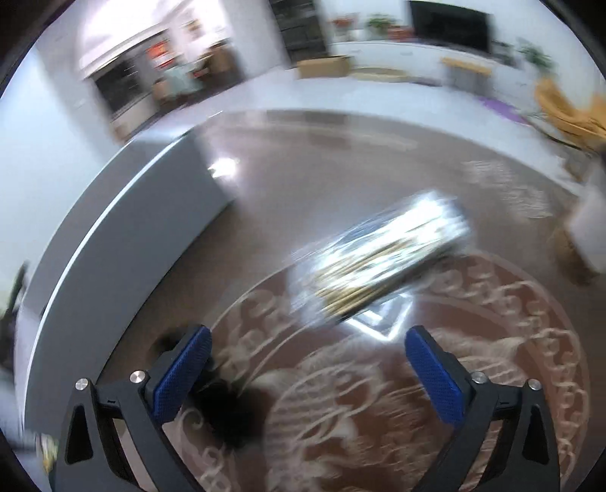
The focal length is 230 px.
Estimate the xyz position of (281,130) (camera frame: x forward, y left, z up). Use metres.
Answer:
(0.335, 0.040, 0.209)

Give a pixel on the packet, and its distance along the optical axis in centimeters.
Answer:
(378,257), 15.1 centimeters

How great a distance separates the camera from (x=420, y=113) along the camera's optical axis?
1.273m

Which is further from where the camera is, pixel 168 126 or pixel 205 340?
pixel 168 126

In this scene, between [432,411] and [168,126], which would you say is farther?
[168,126]

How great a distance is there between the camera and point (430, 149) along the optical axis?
231 mm

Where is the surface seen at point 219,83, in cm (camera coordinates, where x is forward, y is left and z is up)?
(282.2, 142.5, 290.0)

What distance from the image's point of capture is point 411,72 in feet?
5.225

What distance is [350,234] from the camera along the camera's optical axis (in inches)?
6.66

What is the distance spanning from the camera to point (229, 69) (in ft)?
8.800

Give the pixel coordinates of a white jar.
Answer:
[591,226]

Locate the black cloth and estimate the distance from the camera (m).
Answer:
[231, 416], 0.136 m

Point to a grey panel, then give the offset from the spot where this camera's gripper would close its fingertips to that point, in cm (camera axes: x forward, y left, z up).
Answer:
[113, 246], offset (2.8, 17.6, 4.8)

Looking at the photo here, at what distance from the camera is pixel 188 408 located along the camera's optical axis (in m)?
0.144

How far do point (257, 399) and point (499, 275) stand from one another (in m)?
0.205

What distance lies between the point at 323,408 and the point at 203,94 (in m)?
4.384

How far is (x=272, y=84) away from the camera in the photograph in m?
2.332

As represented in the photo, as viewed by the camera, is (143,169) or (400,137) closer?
(143,169)

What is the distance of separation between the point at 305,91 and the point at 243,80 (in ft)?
6.518

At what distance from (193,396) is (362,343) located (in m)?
0.140

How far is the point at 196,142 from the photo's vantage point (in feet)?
0.608
